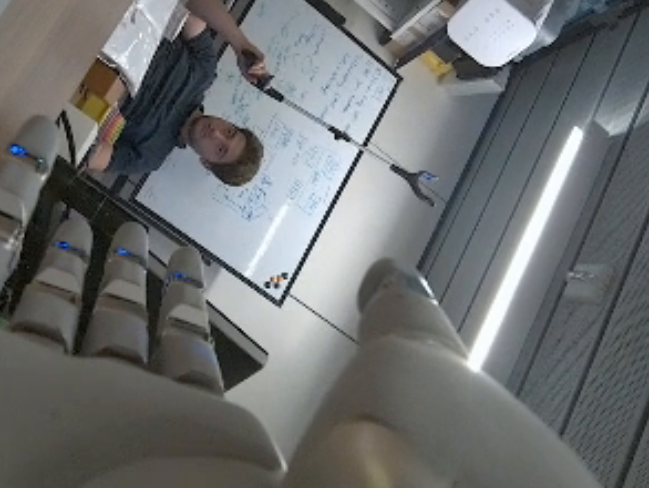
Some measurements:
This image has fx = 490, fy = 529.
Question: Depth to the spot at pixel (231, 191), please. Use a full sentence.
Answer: Looking through the camera, the spot at pixel (231, 191) is about 2.06 m away.

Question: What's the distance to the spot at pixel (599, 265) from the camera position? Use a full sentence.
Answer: In camera coordinates, the spot at pixel (599, 265) has a depth of 1.92 m.

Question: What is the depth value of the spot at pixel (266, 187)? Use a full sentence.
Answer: Along the camera's viewing axis, the spot at pixel (266, 187) is 2.12 m out.

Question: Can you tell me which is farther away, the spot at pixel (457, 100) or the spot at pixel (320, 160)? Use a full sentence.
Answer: From the camera's viewpoint, the farther of the spot at pixel (457, 100) and the spot at pixel (320, 160) is the spot at pixel (457, 100).

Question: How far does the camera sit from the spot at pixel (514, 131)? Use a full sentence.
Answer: In camera coordinates, the spot at pixel (514, 131) has a depth of 2.67 m.

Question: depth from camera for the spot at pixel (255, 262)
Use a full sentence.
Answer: The spot at pixel (255, 262) has a depth from the camera of 2.10 m.

